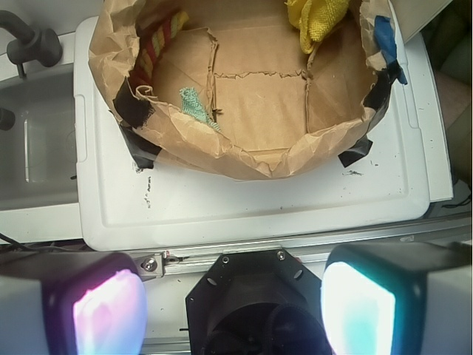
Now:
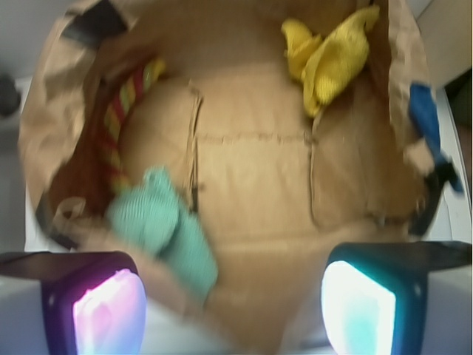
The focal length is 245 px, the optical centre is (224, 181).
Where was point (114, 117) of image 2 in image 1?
[148, 59]
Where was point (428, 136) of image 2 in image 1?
[385, 50]
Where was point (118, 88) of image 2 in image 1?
[150, 36]
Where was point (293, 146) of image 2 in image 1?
[292, 81]
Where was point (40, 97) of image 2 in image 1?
[108, 28]
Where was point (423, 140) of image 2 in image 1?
[380, 51]
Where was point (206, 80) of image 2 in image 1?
[221, 29]
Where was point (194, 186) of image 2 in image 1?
[213, 111]
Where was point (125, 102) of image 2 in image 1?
[156, 47]
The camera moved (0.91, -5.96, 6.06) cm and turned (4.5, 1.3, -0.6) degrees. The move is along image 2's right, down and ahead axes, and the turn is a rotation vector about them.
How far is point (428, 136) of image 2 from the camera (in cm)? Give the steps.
Same point in image 1: (385, 50)
Lens distortion: too large to triangulate
Depth by eye ≈ 12.2 cm
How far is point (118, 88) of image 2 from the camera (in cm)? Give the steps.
Same point in image 1: (150, 36)
Lens distortion: too large to triangulate
Depth by eye ≈ 22.2 cm
